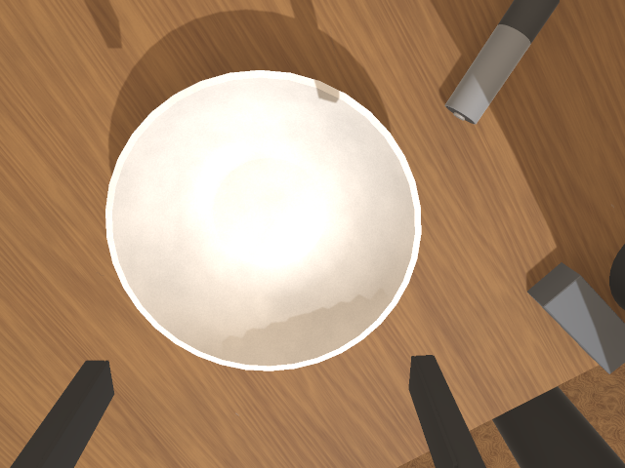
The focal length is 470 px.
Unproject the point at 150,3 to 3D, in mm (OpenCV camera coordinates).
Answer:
(-77, -110, 226)

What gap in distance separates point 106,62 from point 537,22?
20.6 centimetres

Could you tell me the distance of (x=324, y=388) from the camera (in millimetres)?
295

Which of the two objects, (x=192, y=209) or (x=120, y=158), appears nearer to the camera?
(x=120, y=158)

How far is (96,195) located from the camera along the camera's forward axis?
0.253 meters

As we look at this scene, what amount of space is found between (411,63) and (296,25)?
0.060 metres

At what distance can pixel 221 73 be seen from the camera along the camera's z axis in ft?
0.775

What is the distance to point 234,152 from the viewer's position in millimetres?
244

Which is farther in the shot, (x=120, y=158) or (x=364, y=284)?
(x=364, y=284)

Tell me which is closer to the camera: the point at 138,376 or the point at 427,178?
the point at 427,178

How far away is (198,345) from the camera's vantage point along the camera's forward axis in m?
0.238

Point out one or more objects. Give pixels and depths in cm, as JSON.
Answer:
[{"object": "bowl", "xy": [263, 220], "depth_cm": 25.6}, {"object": "block", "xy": [582, 315], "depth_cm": 26.2}, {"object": "battery", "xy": [499, 58], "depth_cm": 22.1}]

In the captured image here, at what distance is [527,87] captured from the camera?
0.243 metres

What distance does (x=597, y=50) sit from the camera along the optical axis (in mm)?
239

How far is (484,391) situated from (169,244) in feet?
0.701

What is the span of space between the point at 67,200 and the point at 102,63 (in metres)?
0.074

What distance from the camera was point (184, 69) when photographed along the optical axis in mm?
235

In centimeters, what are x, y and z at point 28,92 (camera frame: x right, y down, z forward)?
(-14.2, -7.1, 23.6)
